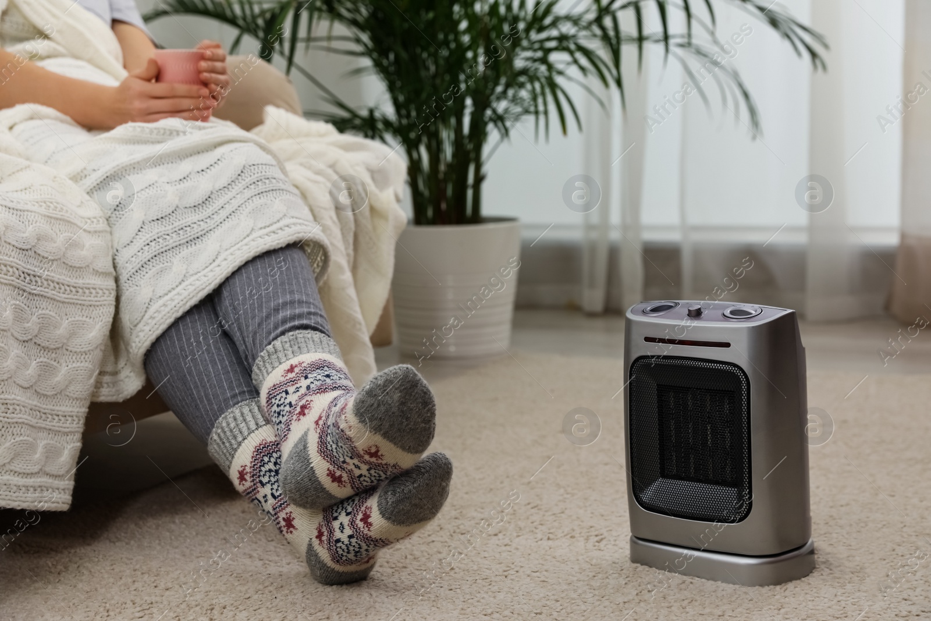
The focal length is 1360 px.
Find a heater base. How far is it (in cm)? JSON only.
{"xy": [725, 563], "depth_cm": 150.7}
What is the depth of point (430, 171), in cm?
289.3
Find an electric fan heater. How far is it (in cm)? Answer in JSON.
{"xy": [716, 442], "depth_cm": 150.2}
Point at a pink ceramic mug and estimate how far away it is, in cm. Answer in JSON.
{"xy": [182, 71], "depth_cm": 174.8}
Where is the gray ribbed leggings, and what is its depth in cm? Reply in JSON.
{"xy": [232, 337], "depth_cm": 154.6}
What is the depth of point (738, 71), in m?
3.340
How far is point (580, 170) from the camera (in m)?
3.598
